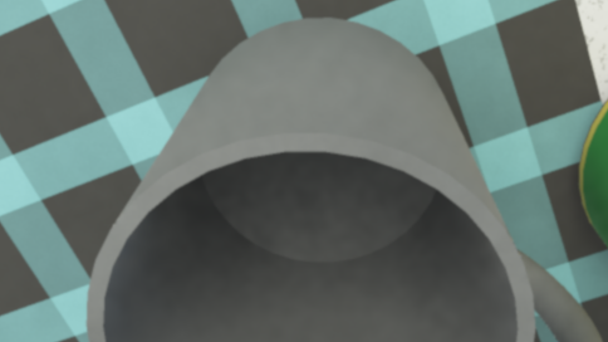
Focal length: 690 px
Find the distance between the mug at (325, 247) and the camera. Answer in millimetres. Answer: ~216 millimetres
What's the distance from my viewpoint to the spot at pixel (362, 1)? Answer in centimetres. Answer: ~19.0 centimetres
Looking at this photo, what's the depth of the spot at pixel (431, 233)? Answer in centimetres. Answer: ~19.6 centimetres
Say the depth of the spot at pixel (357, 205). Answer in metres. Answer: ~0.210 metres
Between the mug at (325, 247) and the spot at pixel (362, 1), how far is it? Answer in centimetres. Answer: ~7.5 centimetres
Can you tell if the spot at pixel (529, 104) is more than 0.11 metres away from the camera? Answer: yes
